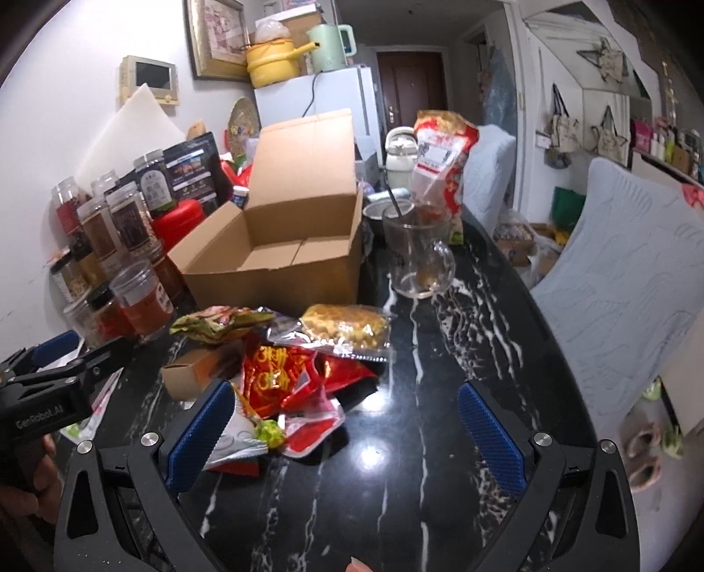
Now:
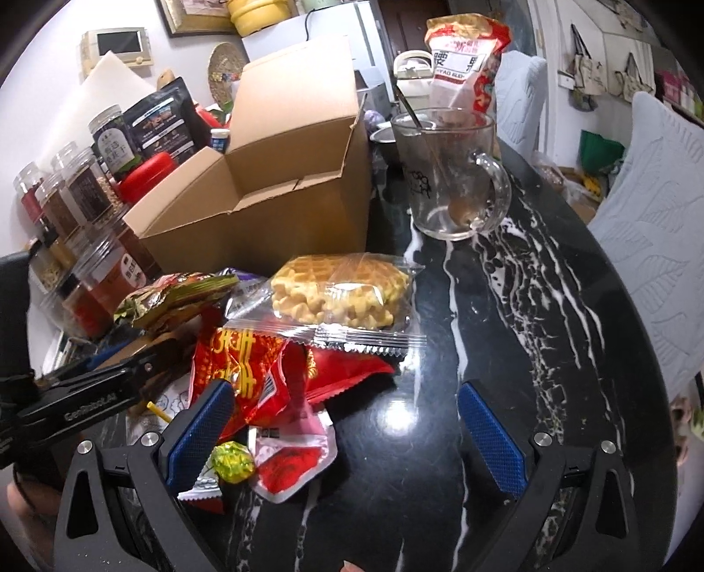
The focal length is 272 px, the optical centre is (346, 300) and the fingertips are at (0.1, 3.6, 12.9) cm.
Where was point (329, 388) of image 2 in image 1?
[337, 384]
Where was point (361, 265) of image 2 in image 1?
[357, 312]
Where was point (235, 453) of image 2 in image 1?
[274, 426]
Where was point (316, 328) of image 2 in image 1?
[333, 346]
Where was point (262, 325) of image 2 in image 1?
[297, 344]
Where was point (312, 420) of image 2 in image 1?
[327, 403]
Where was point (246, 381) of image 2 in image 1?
[283, 379]
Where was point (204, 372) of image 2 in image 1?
[249, 375]
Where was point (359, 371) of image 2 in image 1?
[355, 375]
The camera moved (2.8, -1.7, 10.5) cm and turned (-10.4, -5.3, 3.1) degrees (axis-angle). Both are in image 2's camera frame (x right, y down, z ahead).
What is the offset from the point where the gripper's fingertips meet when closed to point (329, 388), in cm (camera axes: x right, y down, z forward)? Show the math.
Match in image 1: (337, 384)
Lens distortion: small
Corrected for the turn = (337, 384) rotated by (10.4, 5.3, -3.1) degrees = (365, 332)
Disparity in y = 332 − 388 = -56 px
Pixels from centre = 332 − 300 = 32 px
Depth = (focal length × move down − pixels from centre × move ahead) ÷ disparity = (272 × (-1.7) − 32 × 10.5) ÷ (-56) = (-462.4 − 336) ÷ (-56) = -798.4 ÷ (-56) = 14.3 cm
Right of the camera ≈ -0.9 cm
Down from the camera ≈ 4.8 cm
From the fingertips = (right, down, depth) − fingertips = (-0.9, 4.8, 14.3) − (0.1, 3.6, 12.9) = (-1.0, 1.2, 1.4) cm
Between the fingers? maybe
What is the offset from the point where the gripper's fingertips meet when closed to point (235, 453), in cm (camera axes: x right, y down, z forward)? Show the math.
Match in image 1: (274, 426)
Lens distortion: too large to triangulate
Depth ≈ 13.0 cm
Right of the camera ≈ -6.5 cm
Down from the camera ≈ 8.9 cm
From the fingertips = (right, down, depth) − fingertips = (-6.5, 8.9, 13.0) − (0.1, 3.6, 12.9) = (-6.6, 5.3, 0.1) cm
Between the fingers? no
